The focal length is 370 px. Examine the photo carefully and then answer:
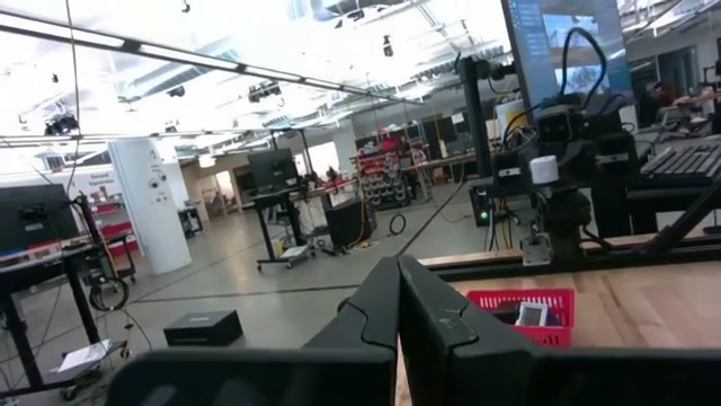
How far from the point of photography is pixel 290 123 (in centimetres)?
577.0

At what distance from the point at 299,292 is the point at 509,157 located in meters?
3.176

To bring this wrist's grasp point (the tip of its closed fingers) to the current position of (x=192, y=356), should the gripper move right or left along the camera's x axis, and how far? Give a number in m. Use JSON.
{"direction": "left", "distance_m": 0.027}

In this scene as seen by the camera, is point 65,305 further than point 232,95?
No

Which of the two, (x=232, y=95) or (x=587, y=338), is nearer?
(x=587, y=338)

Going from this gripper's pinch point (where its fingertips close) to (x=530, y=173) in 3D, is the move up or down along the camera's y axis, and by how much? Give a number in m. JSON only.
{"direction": "up", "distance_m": 0.069}

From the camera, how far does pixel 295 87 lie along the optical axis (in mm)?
5657

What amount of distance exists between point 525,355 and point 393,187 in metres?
5.765

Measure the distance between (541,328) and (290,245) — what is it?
4805 mm

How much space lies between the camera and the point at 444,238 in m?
4.013

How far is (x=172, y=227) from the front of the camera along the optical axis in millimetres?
5330

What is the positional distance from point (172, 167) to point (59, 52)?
2.121 meters

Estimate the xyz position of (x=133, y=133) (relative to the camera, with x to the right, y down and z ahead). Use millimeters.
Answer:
(-3340, -1053, 5245)

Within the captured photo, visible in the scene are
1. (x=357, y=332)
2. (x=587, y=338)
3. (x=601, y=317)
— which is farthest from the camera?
(x=601, y=317)

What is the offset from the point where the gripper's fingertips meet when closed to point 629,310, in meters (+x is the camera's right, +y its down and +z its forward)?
(0.371, 0.131, 0.407)

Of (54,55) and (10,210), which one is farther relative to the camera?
(54,55)

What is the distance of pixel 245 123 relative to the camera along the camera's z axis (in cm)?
569.4

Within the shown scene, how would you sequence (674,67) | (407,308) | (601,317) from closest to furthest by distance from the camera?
(407,308) → (601,317) → (674,67)

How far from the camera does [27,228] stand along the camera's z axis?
2.533m

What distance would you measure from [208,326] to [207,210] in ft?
12.027

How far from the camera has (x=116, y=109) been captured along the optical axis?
5.130 m

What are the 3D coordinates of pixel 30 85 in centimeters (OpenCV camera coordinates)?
(-388.5, -141.3, 421.5)

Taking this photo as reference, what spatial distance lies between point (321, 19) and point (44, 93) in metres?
3.495

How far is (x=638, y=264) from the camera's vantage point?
2.108 ft

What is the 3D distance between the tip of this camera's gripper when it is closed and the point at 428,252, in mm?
3688

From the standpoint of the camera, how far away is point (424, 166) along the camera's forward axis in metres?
5.613

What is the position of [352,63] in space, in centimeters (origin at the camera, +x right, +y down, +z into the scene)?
(-17.2, -211.3, 539.9)
